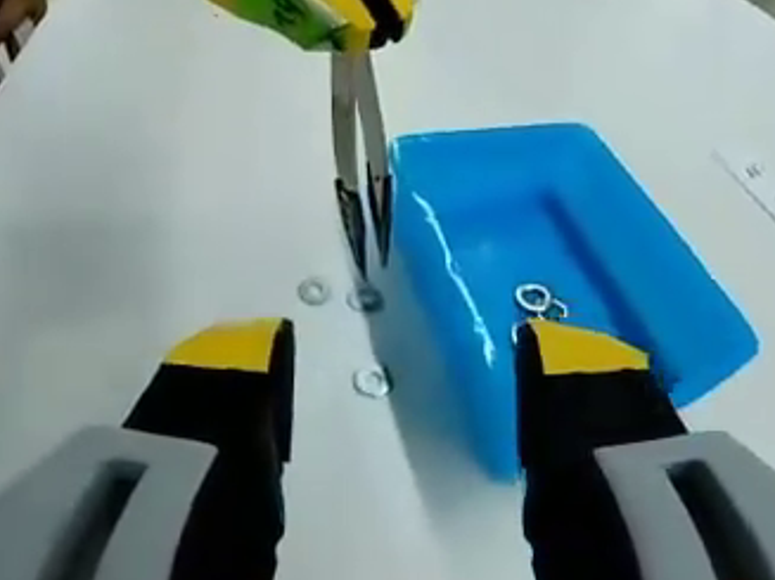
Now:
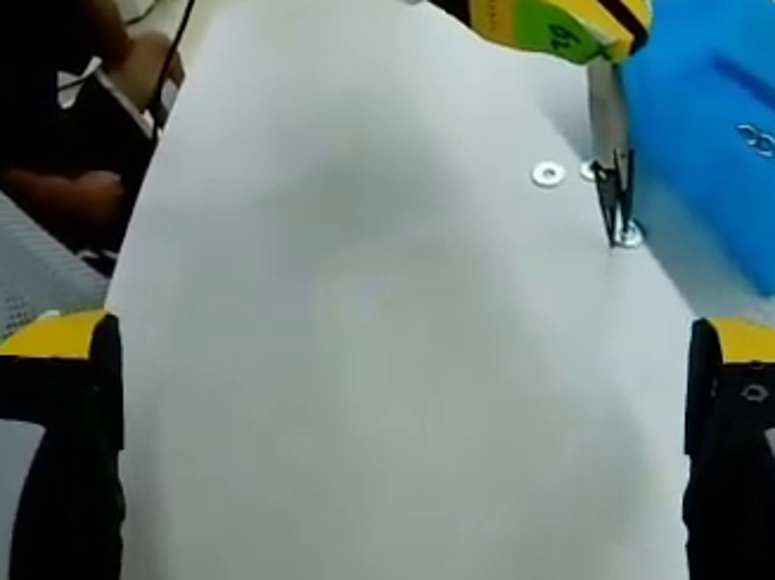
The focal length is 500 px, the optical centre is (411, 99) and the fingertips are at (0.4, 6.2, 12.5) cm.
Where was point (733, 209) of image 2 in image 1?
[489, 382]
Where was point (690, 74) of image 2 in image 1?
[513, 206]
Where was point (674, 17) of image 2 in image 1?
[508, 148]
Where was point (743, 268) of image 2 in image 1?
[482, 455]
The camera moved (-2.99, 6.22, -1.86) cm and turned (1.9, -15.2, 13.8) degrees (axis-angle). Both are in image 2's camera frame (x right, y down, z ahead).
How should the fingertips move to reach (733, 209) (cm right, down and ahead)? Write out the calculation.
In image 1: (489, 382)
Lens distortion: too large to triangulate
Depth by eye ≈ 16.0 cm
Right of the camera ≈ 12.4 cm
Down from the camera ≈ 4.2 cm
Offset = (right, down, depth) − fingertips = (12.4, 4.2, 16.0) − (0.4, 6.2, 12.5) = (12.0, -2.0, 3.5) cm
Between the fingers? no
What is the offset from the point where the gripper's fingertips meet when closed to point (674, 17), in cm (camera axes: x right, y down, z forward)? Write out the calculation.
In image 1: (508, 148)
Lens distortion: too large to triangulate
Depth by eye ≈ 26.0 cm
Right of the camera ≈ 15.3 cm
Down from the camera ≈ -4.8 cm
Offset = (right, down, depth) − fingertips = (15.3, -4.8, 26.0) − (0.4, 6.2, 12.5) = (14.9, -11.0, 13.5) cm
Between the fingers? no
